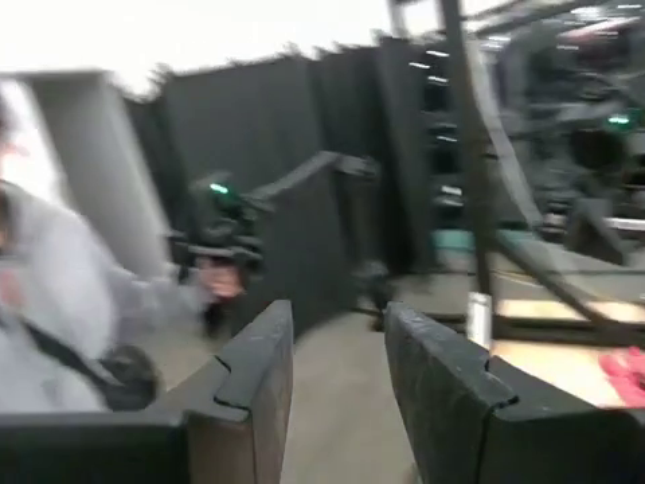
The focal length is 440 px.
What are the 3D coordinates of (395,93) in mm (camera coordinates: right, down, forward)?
(477, -973, 2872)

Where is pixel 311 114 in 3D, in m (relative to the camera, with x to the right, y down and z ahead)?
(-0.074, -0.799, 2.740)

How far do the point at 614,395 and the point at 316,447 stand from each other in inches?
57.60

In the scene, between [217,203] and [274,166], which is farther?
[274,166]

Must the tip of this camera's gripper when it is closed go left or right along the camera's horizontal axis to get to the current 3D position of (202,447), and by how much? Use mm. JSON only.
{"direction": "left", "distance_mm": 17}

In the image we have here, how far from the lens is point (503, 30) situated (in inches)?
128.03

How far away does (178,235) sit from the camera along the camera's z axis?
0.75 m

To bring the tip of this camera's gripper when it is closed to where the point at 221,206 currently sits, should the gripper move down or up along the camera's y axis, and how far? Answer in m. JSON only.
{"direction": "up", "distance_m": 0.083}

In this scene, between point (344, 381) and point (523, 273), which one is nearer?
point (523, 273)

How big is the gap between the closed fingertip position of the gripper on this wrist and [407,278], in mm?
3364

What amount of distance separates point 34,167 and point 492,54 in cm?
351.5

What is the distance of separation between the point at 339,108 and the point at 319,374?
1.69 m

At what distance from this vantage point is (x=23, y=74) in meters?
2.96

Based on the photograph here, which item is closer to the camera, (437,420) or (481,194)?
(437,420)

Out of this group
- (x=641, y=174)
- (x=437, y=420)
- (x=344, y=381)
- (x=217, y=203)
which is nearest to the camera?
(x=437, y=420)

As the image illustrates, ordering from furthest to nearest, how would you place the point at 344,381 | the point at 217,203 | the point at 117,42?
the point at 117,42
the point at 344,381
the point at 217,203

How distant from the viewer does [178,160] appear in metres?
2.43

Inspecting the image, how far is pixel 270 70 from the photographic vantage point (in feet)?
8.43

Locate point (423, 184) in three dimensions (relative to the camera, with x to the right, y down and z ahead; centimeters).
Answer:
(68.4, -38.7, 298.5)

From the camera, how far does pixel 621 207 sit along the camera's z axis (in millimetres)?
462

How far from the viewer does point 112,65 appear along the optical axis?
3317mm

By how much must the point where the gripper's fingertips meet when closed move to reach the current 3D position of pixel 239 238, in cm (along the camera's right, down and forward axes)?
(-15.1, -2.4, 65.1)

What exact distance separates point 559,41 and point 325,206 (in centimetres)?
202.3

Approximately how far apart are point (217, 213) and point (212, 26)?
2.28 metres

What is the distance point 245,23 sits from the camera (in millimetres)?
2653

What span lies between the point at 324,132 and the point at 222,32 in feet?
2.83

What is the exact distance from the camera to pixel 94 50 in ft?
10.78
